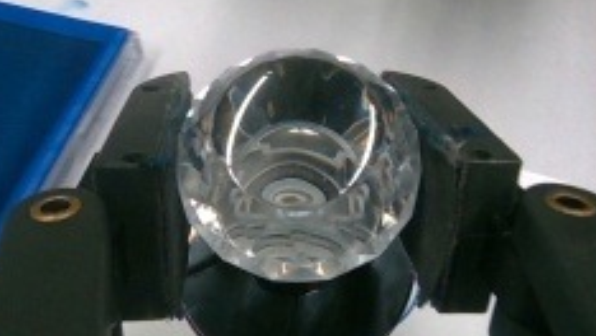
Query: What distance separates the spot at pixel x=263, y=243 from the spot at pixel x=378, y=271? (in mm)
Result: 32 mm.
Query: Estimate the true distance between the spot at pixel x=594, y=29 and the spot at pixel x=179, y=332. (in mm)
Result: 208 mm.
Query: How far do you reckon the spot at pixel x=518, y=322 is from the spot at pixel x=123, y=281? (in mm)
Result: 55 mm.
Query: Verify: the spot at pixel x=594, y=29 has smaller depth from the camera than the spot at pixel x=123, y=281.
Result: No.
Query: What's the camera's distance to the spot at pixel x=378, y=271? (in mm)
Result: 104 mm.
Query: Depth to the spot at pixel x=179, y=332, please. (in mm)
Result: 173 mm.
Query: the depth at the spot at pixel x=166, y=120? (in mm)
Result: 85 mm.
